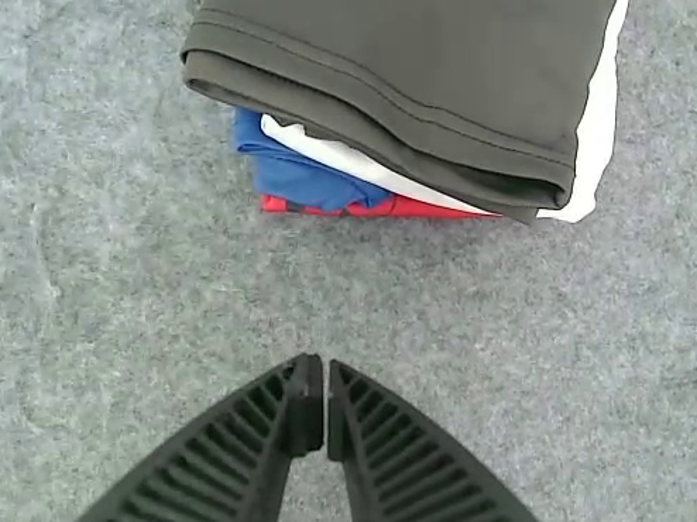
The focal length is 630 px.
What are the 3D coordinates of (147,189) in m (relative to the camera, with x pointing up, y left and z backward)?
(0.031, 0.088, -0.284)

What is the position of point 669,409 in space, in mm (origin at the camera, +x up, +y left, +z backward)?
(-74, -159, -310)

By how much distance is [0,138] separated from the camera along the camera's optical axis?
0.28 meters

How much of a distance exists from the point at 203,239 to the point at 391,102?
4.12 inches

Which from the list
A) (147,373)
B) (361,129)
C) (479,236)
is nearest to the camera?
(361,129)

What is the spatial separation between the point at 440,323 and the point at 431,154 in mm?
93

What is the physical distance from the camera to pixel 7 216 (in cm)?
27.2

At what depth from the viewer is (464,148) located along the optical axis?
0.777ft

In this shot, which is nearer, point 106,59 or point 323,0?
point 323,0

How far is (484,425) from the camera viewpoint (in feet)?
0.96

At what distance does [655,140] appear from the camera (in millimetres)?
333

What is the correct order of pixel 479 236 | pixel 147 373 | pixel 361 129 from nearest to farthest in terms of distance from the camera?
pixel 361 129 → pixel 147 373 → pixel 479 236

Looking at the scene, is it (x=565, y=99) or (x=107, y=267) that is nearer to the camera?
(x=565, y=99)

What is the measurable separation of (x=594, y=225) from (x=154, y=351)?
220 millimetres

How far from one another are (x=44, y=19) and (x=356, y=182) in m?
0.16

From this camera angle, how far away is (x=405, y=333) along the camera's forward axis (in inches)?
11.54

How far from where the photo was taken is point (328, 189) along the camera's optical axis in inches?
10.79

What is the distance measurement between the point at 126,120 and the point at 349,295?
0.13 m

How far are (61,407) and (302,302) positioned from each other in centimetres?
10.7

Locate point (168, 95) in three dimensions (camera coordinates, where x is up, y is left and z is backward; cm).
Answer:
(7.5, 8.1, -29.2)

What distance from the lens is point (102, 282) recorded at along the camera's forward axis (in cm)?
27.4

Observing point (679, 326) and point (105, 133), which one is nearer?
point (105, 133)

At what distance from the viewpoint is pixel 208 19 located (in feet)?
0.77
